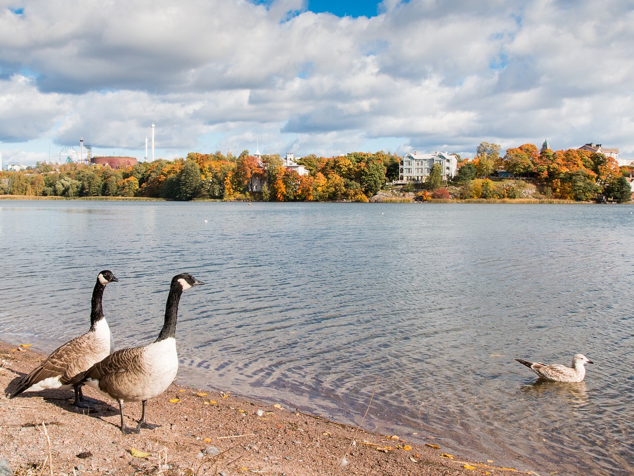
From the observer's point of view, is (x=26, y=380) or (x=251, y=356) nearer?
(x=26, y=380)

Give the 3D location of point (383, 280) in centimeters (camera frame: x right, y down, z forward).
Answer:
(301, 191, 2214)

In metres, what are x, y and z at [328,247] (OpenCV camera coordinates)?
(0.82, 0.68, 34.82)

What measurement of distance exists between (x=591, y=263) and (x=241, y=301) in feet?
68.8

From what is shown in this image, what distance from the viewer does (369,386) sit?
965cm

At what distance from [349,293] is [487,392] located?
9763 mm

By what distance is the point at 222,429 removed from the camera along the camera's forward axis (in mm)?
6936

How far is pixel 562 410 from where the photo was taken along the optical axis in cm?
888

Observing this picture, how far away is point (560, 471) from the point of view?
6.73 meters

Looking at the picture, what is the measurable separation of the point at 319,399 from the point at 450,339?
217 inches

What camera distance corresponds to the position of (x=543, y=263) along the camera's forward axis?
27.6 meters

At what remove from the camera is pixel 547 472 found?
21.9 feet

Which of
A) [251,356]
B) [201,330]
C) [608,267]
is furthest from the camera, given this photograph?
[608,267]

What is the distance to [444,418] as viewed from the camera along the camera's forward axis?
8341 millimetres

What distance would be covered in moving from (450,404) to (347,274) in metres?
14.8

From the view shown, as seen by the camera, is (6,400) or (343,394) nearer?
(6,400)

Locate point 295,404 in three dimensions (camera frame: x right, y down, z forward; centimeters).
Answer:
(-37, 291, 861)

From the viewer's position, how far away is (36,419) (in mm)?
6378

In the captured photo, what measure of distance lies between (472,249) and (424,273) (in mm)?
11680

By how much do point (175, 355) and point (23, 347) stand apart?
6.83 m

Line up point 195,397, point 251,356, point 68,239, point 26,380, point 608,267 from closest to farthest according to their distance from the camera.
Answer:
point 26,380 < point 195,397 < point 251,356 < point 608,267 < point 68,239

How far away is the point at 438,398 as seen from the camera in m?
9.17
